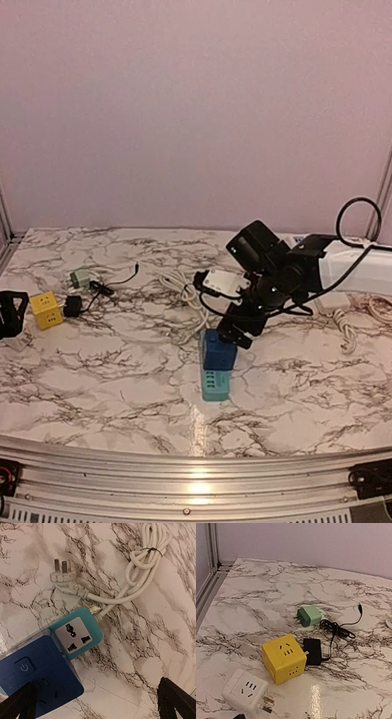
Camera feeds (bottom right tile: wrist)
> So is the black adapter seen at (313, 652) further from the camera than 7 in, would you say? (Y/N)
Y
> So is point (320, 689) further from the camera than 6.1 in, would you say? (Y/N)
Y
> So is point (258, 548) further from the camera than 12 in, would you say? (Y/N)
Y
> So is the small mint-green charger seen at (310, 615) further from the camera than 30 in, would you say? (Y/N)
N
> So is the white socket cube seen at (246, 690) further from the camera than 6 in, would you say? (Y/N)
Y
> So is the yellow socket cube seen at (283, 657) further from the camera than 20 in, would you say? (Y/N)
N
